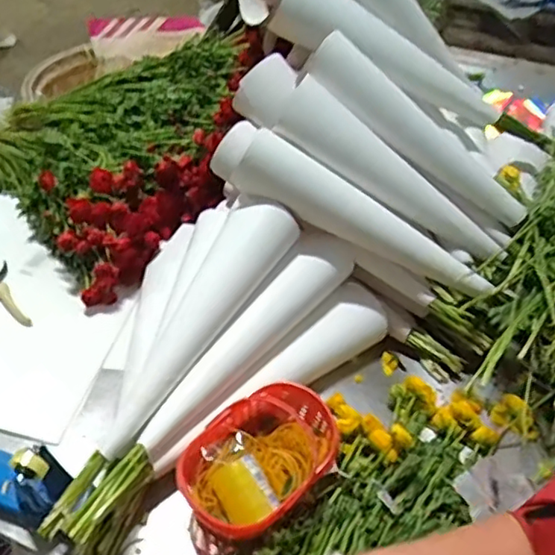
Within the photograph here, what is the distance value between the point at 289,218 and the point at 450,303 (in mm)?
273

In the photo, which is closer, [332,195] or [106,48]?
[332,195]

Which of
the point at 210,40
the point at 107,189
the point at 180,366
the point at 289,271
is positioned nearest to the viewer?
the point at 180,366

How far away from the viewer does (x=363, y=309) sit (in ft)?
3.00

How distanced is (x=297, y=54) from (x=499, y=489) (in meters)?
0.74

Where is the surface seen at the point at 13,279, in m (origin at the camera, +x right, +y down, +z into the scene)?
(-0.442, 0.003, 0.995)

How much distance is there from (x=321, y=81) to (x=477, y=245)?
1.120 ft

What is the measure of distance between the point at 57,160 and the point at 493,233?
2.430ft

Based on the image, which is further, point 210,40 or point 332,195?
point 210,40

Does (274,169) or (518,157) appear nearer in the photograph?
(274,169)

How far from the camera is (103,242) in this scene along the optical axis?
3.109 feet

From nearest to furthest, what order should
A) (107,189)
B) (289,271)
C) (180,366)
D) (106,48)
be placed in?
(180,366)
(289,271)
(107,189)
(106,48)

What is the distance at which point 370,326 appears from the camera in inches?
36.23

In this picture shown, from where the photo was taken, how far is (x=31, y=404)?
915mm

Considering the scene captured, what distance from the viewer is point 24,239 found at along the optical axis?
3.523 ft

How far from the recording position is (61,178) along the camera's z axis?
1.00 meters

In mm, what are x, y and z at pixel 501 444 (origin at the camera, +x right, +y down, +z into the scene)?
(307, 229, 813)

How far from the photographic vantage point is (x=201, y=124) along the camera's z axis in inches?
44.23

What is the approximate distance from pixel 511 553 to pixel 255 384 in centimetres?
61.0

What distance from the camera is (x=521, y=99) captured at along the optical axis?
1.40 m

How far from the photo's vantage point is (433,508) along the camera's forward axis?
73.8 cm

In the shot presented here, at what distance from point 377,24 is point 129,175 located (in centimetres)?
46.0

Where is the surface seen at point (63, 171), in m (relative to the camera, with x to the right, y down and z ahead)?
(-0.366, -0.180, 1.013)
